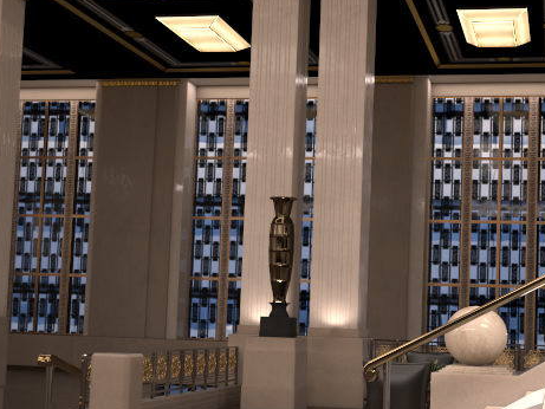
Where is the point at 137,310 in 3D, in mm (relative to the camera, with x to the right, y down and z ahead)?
(-2884, 2287, 22704)

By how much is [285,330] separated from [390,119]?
9.26 m

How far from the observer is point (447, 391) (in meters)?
7.84

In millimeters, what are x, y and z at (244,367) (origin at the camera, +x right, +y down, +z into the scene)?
(-357, 2080, 13334)

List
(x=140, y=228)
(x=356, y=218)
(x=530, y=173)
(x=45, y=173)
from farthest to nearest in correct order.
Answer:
(x=45, y=173), (x=140, y=228), (x=530, y=173), (x=356, y=218)

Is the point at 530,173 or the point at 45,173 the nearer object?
the point at 530,173

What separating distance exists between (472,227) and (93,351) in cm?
846

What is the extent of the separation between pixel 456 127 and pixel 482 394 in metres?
14.7

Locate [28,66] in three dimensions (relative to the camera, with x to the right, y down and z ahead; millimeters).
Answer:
(-5277, -2990, 23367)

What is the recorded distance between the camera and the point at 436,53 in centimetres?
2041

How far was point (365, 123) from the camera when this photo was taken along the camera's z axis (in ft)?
49.5

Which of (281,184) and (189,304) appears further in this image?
(189,304)

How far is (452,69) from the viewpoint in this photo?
69.8 ft

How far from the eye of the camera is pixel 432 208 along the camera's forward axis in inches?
862

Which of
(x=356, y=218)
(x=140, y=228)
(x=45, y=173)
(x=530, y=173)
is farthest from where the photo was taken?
(x=45, y=173)

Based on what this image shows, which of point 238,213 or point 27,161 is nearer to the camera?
point 238,213

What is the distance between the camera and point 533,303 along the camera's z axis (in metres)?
21.1

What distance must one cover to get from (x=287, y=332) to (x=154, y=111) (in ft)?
35.4

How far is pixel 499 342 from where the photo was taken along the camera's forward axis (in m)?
8.05

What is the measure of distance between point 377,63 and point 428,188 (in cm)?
299

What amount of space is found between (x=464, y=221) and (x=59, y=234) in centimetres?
918

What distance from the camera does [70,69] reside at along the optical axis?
894 inches

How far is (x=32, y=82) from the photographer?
24.2 m
